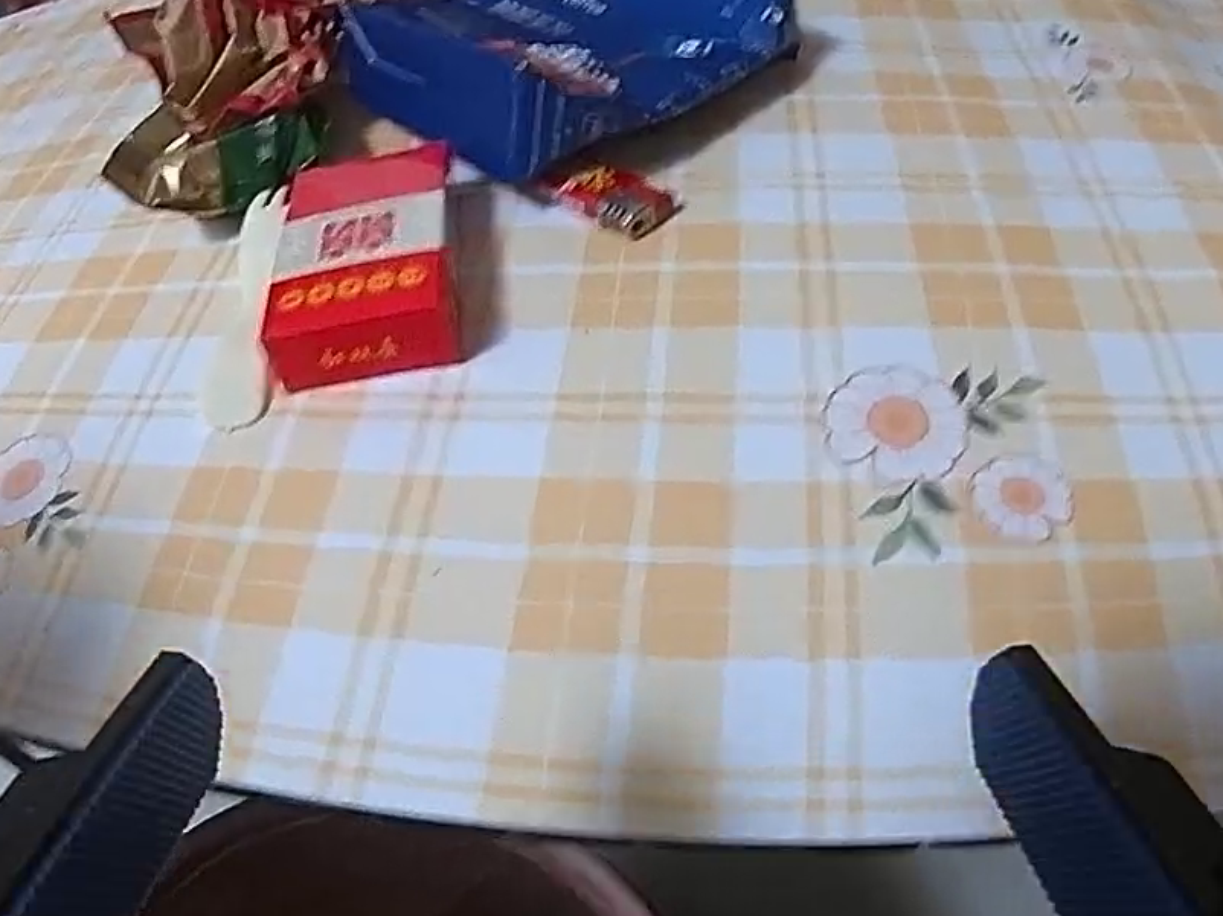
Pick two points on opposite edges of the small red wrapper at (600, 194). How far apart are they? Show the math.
Physical span: about 4.4 cm
Edge pixels: (550, 177), (671, 219)
Span in pixels = sqrt((671 - 550)^2 + (219 - 177)^2) = 128 px
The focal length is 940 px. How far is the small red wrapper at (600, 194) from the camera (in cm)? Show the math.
Distance from the camera = focal length * physical span / span in pixels = 940 * 4.4 / 128 = 32.3 cm
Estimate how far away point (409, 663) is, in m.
0.210
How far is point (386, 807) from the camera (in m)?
0.187
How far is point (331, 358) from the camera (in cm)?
26.7
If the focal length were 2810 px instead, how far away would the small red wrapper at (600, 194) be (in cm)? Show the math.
Distance from the camera = focal length * physical span / span in pixels = 2810 * 4.4 / 128 = 96.6 cm
